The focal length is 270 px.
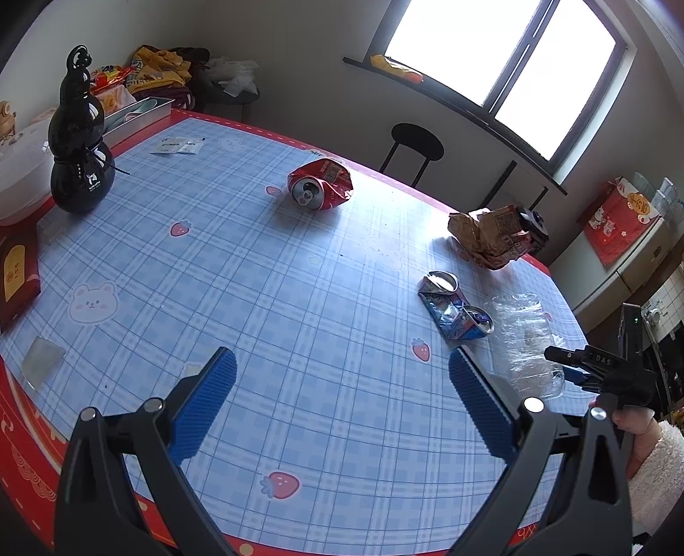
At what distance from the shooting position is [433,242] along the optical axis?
453 millimetres

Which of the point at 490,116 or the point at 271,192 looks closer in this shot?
the point at 271,192

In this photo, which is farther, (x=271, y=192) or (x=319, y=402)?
(x=271, y=192)

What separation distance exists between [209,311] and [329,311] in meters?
0.124

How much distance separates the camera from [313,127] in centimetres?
112.7

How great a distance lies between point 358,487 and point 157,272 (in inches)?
11.11

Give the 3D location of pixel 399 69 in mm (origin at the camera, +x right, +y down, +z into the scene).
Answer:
(247, -909, 887)

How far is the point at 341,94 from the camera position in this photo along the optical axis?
100.2 centimetres

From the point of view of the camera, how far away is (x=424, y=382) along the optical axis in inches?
10.45

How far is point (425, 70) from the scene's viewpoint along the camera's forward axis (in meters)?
0.989

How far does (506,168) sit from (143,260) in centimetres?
162.1

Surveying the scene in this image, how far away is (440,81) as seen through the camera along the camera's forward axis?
1.026 metres

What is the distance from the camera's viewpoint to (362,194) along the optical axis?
0.469m

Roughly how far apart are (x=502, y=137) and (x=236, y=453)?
1.563 metres

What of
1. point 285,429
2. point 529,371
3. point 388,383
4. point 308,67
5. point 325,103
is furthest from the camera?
point 325,103

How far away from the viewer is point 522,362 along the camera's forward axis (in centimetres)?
31.4

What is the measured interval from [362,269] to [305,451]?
0.227 meters

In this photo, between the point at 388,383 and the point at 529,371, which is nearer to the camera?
the point at 388,383

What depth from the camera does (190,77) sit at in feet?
2.083

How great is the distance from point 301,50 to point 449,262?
110.4 cm

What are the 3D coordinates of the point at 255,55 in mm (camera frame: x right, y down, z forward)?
(-389, -994, 838)

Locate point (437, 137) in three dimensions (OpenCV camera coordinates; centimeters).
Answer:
(47.4, -69.8, 113.4)

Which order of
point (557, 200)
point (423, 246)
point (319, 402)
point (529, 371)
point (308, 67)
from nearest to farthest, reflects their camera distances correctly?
point (319, 402) < point (529, 371) < point (423, 246) < point (308, 67) < point (557, 200)
